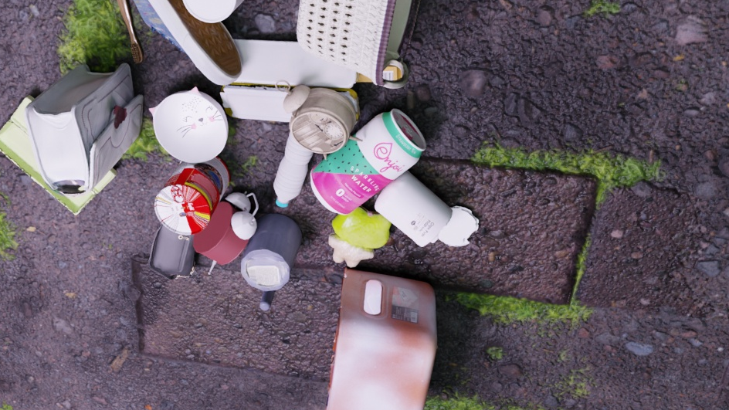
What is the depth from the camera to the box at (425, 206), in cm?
106.8
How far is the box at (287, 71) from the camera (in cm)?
102.1
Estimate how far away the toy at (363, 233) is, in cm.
112.6
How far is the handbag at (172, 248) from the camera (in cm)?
119.2
